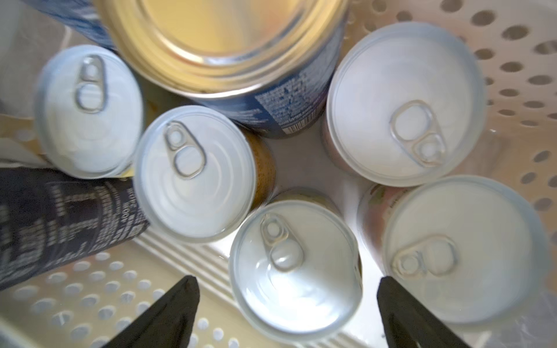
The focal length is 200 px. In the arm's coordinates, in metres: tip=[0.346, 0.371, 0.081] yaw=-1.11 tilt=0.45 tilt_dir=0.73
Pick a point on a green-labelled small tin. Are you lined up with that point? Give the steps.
Green-labelled small tin: at (296, 264)
Going straight down, the gripper lands at: (288, 273)
Gap right in the image ≈ 0.004 m
Gap up in the image ≈ 0.004 m
Image right, in the arm's axes = (cos(yaw), sin(yaw)) = (cos(-1.11), sin(-1.11)) = (0.445, -0.896)
Image up, in the arm's axes = (-sin(yaw), cos(yaw)) = (0.896, 0.445)
Move = gap right · image right + gap up · image up = 0.004 · (0.445, -0.896) + 0.004 · (0.896, 0.445) = (0.005, -0.002) m
Goal = tip + move = (0.346, 0.371) + (0.005, -0.002) = (0.351, 0.369) m
Distance to move = √(0.005² + (-0.002)²) = 0.005 m
Lined up (within 0.02 m)? 0.005 < 0.02, so yes
